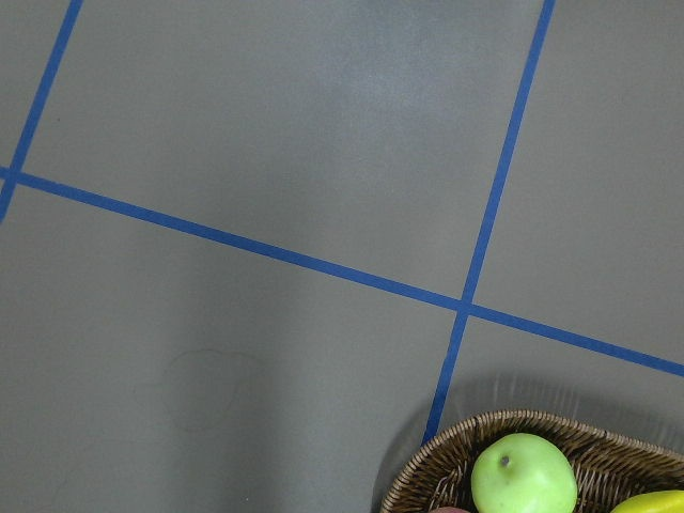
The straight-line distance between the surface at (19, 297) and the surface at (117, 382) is 10.8cm.
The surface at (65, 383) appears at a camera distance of 40.8cm.
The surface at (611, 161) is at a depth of 44.4cm.
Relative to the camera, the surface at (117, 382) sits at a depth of 41.0cm.
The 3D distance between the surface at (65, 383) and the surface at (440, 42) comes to 43.7cm.
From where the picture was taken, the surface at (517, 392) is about 42.8cm away.
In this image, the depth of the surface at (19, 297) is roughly 41.0cm.
